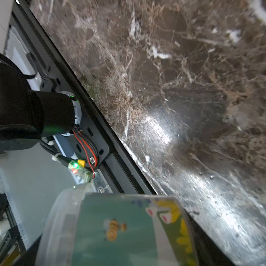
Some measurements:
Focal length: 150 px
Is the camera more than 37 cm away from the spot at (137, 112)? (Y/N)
N
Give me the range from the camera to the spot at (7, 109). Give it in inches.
5.6 in
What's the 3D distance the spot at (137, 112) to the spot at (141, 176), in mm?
80 mm
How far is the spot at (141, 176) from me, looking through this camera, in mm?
202 mm
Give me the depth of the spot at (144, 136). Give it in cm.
19.3 cm
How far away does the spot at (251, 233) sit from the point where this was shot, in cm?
14.7 cm
